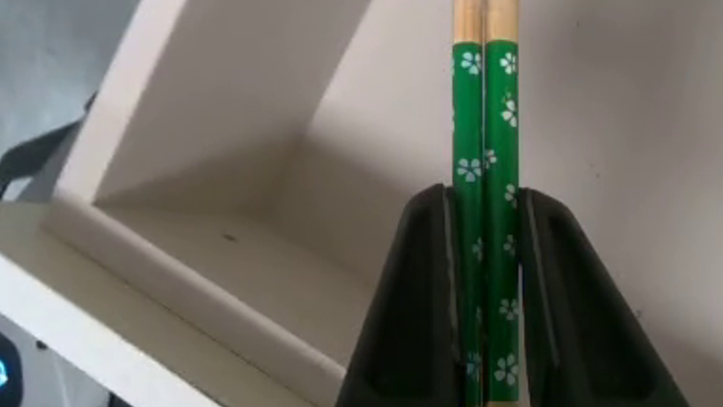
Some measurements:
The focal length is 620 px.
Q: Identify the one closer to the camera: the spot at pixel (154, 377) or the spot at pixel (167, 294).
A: The spot at pixel (154, 377).
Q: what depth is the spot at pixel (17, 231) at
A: 9.4 in.
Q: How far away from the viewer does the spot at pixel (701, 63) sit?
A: 10.2 in.
